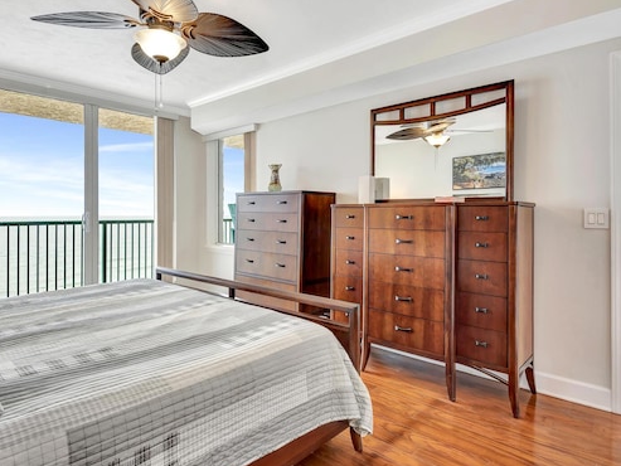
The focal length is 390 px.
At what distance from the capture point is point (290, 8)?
2.52 metres

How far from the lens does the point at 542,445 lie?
2029 mm

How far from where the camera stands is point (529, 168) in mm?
2646

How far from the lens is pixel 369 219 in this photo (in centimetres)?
292

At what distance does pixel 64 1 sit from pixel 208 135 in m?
2.73

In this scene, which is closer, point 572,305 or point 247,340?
point 247,340

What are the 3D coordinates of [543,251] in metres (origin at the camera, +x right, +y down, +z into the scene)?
(1.54, 0.12, 2.61)

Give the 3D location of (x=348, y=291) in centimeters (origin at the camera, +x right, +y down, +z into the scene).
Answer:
(30, 47, 316)

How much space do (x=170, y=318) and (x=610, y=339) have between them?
2.54 m

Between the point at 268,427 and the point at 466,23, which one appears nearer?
the point at 268,427

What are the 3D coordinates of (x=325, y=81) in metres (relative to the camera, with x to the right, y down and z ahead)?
(0.13, -1.32, 3.34)

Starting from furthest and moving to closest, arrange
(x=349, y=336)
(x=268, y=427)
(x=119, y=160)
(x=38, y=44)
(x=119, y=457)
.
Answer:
(x=119, y=160) > (x=38, y=44) > (x=349, y=336) > (x=268, y=427) > (x=119, y=457)

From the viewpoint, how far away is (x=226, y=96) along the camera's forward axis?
4.31m

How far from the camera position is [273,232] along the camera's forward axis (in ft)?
12.4

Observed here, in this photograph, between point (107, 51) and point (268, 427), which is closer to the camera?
point (268, 427)

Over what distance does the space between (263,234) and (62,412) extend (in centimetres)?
292

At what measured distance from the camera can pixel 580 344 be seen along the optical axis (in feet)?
8.16

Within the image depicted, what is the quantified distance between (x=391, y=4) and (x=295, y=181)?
2054 mm

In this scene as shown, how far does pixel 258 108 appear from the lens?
3.98m

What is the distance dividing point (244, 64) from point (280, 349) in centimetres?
283

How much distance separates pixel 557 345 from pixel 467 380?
0.63 m

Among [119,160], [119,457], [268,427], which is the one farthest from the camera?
[119,160]

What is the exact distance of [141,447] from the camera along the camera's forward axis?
1.09 meters
